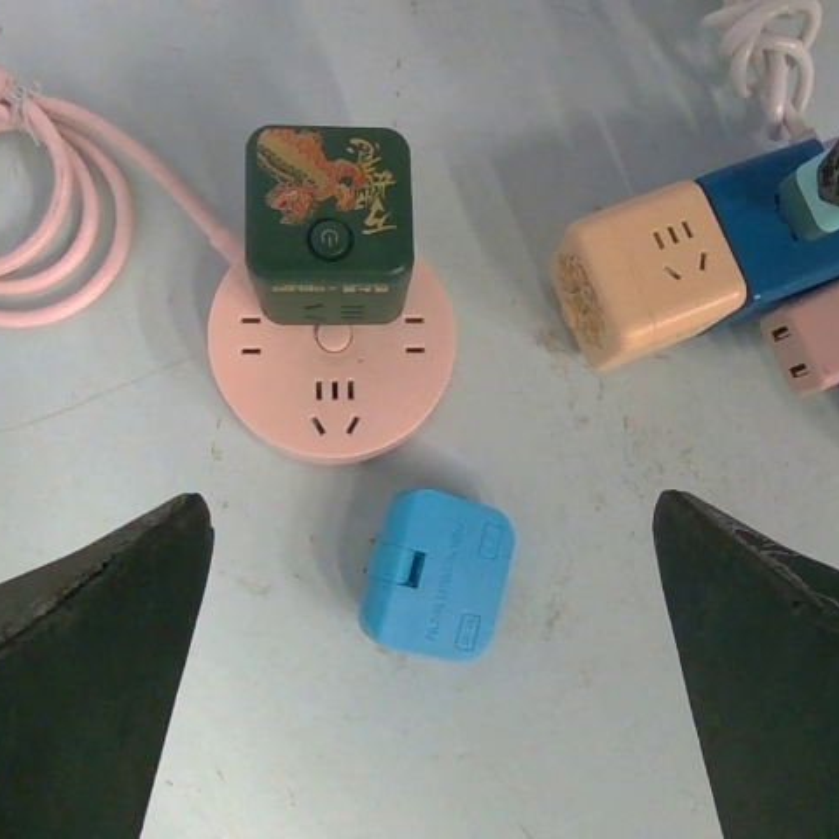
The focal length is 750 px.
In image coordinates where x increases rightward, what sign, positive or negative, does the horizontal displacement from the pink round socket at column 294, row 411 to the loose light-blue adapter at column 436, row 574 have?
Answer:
positive
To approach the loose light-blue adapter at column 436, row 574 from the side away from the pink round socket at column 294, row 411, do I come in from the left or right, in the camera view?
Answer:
right
